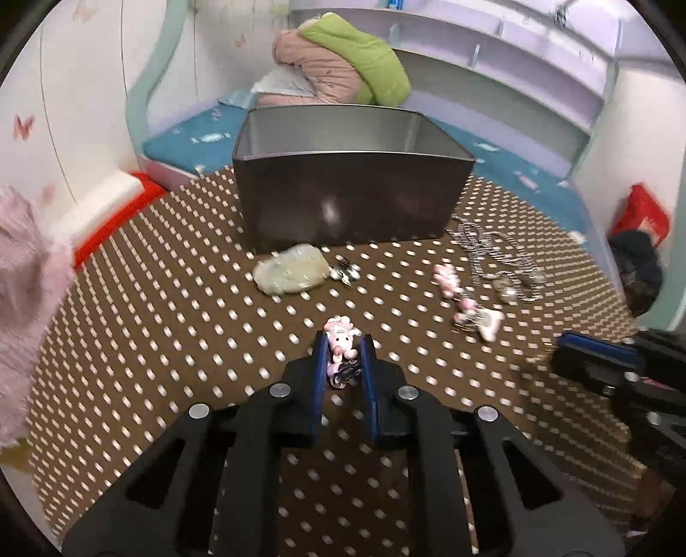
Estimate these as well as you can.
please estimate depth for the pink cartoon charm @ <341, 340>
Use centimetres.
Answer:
12.7
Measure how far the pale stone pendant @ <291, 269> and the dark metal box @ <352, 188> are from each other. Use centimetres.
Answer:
5.7
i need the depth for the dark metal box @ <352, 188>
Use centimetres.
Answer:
14.1
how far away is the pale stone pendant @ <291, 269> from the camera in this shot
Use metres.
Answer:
0.148
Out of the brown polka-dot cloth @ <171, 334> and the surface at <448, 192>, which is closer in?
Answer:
brown polka-dot cloth @ <171, 334>
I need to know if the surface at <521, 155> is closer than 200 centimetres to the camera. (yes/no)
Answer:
Yes
